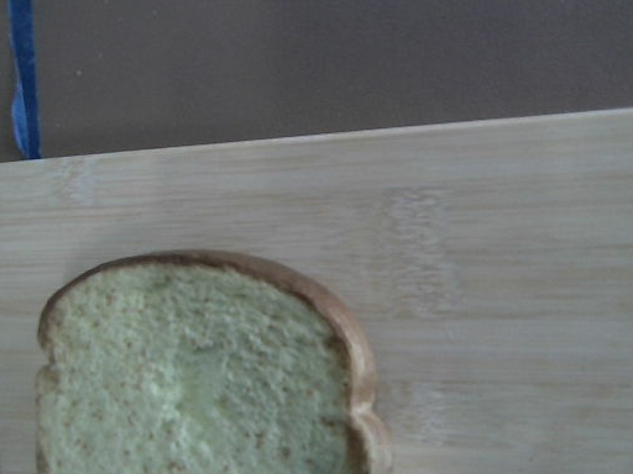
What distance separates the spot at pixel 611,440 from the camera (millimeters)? 161
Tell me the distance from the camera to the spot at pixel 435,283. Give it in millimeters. 167
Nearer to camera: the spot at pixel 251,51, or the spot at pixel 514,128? spot at pixel 514,128
